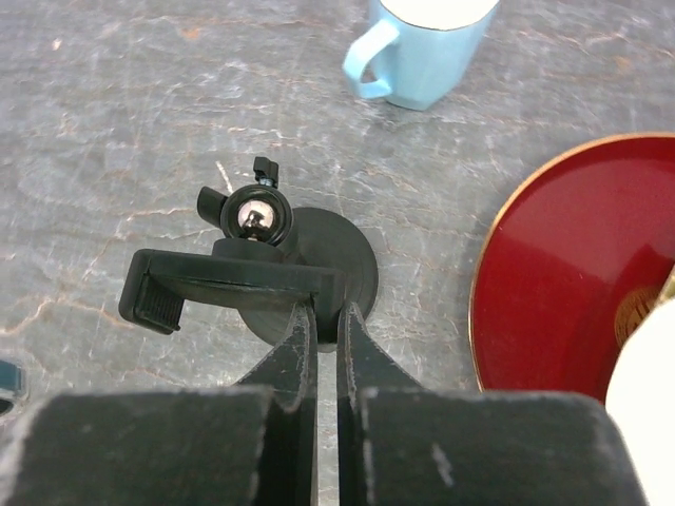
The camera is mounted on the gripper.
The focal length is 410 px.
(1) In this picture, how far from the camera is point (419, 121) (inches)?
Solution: Approx. 13.9 inches.
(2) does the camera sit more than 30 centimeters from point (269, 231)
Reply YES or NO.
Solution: NO.
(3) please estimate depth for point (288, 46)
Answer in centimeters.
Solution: Approx. 37.2 centimeters.
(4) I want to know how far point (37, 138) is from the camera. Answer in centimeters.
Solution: Approx. 36.1 centimeters.
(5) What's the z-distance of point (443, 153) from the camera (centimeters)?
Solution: Approx. 34.5 centimeters.
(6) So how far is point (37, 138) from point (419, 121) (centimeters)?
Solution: Approx. 33.5 centimeters.
